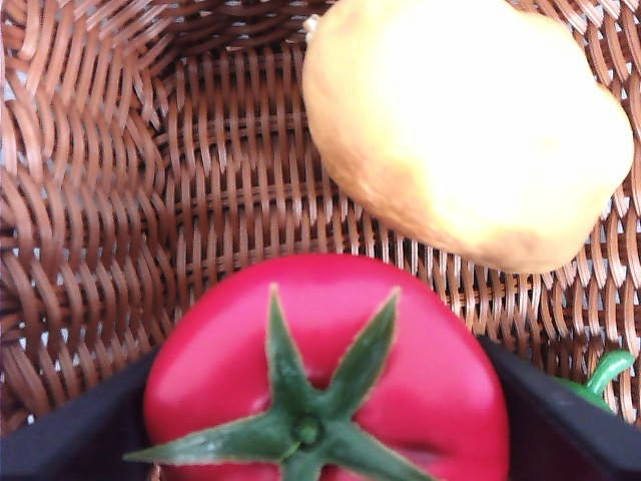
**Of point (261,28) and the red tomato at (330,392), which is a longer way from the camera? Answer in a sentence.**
Point (261,28) is the more distant one.

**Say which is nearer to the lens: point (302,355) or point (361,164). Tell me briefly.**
Point (302,355), by the look of it.

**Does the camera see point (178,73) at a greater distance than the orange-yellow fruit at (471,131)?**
Yes

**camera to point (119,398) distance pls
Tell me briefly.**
Roughly 0.090 metres.

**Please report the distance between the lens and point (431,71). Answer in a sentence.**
It's 0.102 metres away.

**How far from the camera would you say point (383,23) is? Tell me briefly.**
Roughly 0.101 metres.

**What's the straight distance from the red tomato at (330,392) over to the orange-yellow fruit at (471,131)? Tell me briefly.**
roughly 0.066 metres

